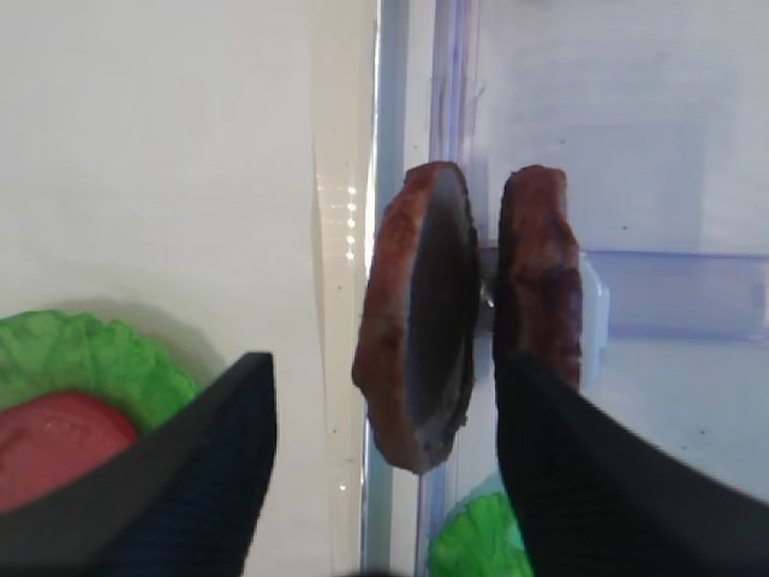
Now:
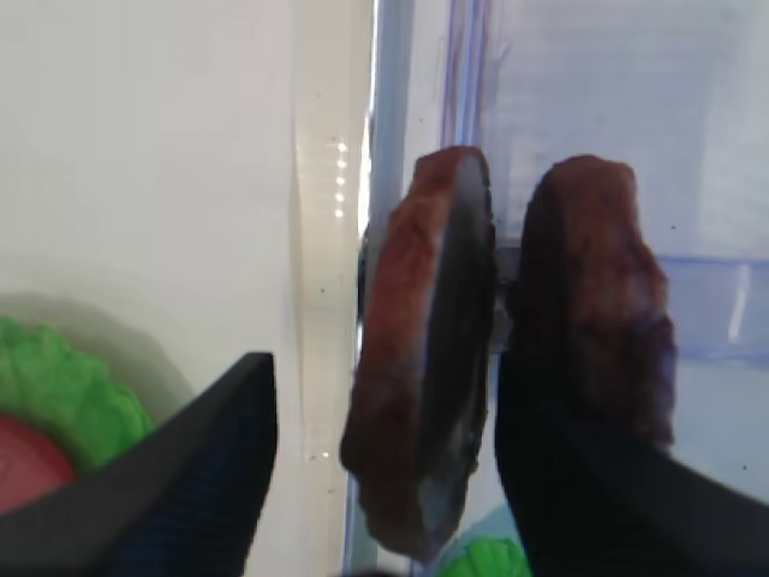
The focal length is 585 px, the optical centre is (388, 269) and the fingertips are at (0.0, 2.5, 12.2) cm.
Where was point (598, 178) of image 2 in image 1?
[537, 178]
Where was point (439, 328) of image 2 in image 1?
[421, 286]
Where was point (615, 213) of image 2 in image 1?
[545, 201]
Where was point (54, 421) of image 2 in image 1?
[123, 398]
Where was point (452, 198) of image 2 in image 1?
[430, 195]
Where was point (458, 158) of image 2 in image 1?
[436, 167]
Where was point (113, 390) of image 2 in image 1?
[173, 370]
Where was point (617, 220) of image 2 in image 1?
[546, 206]
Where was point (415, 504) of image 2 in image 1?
[404, 411]
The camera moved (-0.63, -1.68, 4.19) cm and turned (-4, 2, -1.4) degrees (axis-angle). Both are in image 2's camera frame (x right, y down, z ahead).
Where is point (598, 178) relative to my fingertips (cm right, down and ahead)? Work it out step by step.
Match in image 1: (537, 178)
Lens distortion: small
Without the rotation = (537, 178) rotated by (4, -2, 1.4) degrees = (520, 140)
Shift in x = 520 - 598 = -78 px
Pixels from centre = 520 - 388 = 132 px
Depth = (focal length · move right - pixels from centre · move ahead) / shift = (585 · (-0.63) - 132 · 4.19) / (-78) = (-368.55 - 553.08) / (-78) = -921.63 / (-78) = 11.8 cm
Right of the camera = (x - centre x) · depth / focal length = (598 - 388) · 11.8 / 585 = 4.2 cm
Down from the camera = (y - centre y) · depth / focal length = (178 - 269) · 11.8 / 585 = -1.8 cm
From the fingertips = (right, down, depth) - fingertips = (4.2, -1.8, 11.8) - (0.0, 2.5, 12.2) = (4.2, -4.3, -0.4) cm
Would the fingertips close on that exact spot? no
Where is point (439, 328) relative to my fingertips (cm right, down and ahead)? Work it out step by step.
Match in image 1: (421, 286)
Lens distortion: small
Without the rotation = (421, 286) rotated by (4, -2, 1.4) degrees = (401, 246)
Shift in y = 246 - 328 = -82 px
Pixels from centre = 246 - 269 = -23 px
Depth = (focal length · move down - pixels from centre · move ahead) / shift = (585 · (-1.68) - (-23) · 4.19) / (-82) = (-982.8 - (-96.37)) / (-82) = -886.43 / (-82) = 10.8 cm
Right of the camera = (x - centre x) · depth / focal length = (439 - 388) · 10.8 / 585 = 0.9 cm
Down from the camera = (y - centre y) · depth / focal length = (328 - 269) · 10.8 / 585 = 1.1 cm
From the fingertips = (right, down, depth) - fingertips = (0.9, 1.1, 10.8) - (0.0, 2.5, 12.2) = (0.9, -1.4, -1.4) cm
Would the fingertips close on that exact spot? no
